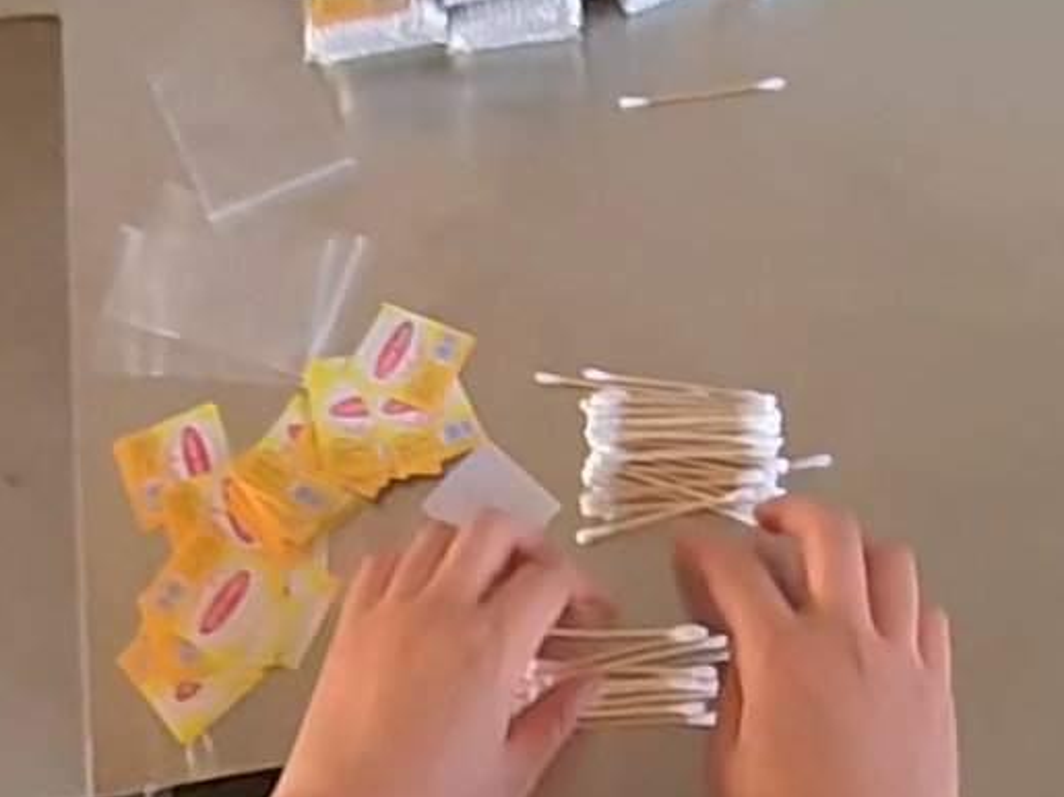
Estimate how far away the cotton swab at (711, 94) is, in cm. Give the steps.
Endpoints: (618, 105), (787, 84)
Physical size ≈ 7.5 cm
Size in pixels = sqrt((787 - 618)^2 + (105 - 84)^2) = 170 px
Focal length ≈ 1330 px
Distance = focal length * physical size / size in pixels = 1330 * 7.5 / 170 = 58.7 cm
